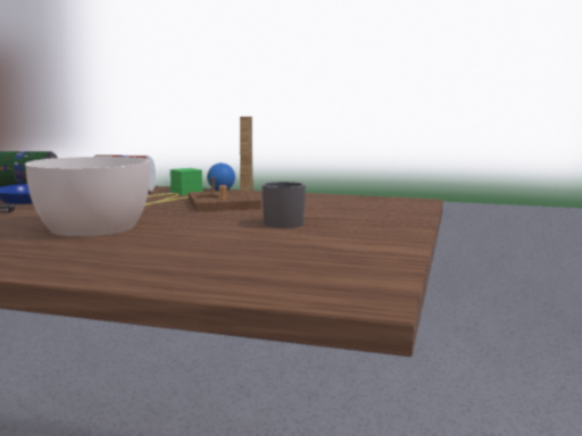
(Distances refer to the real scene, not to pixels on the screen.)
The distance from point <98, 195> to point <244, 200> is 282mm.
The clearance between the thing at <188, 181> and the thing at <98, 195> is 225mm.
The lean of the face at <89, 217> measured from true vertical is 21°.
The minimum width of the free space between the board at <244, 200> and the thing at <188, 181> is 65mm.
